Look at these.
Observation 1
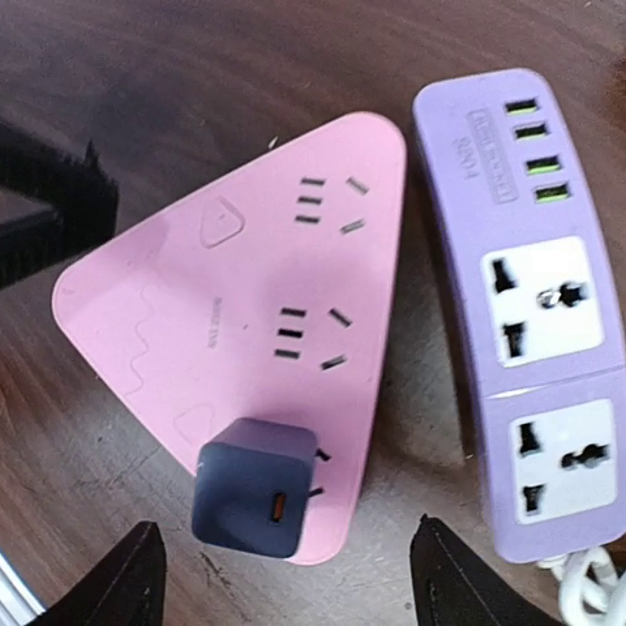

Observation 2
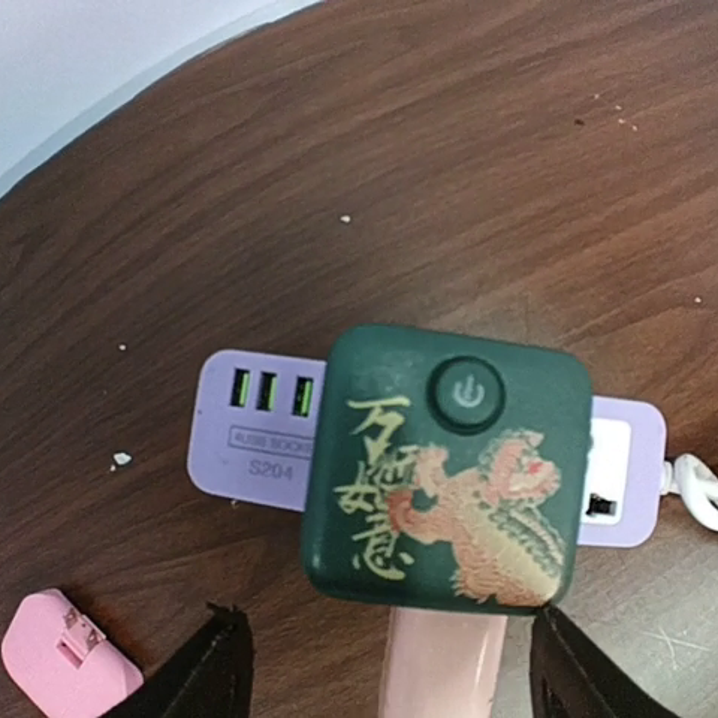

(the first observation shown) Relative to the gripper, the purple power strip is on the right.
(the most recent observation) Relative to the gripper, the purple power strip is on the left.
